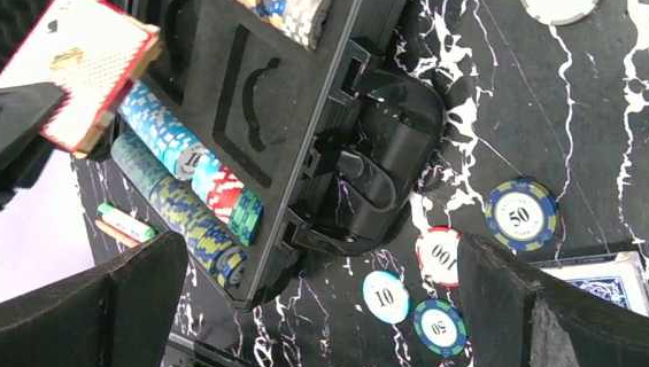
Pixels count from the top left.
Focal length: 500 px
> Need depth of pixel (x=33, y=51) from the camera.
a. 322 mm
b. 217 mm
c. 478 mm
a
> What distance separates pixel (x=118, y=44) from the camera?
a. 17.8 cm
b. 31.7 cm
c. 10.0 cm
b
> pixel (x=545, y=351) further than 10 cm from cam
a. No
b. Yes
a
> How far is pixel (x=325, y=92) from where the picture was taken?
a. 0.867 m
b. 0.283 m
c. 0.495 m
b
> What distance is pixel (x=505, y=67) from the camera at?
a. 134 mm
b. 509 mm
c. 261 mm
c
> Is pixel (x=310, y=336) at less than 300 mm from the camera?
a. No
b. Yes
a
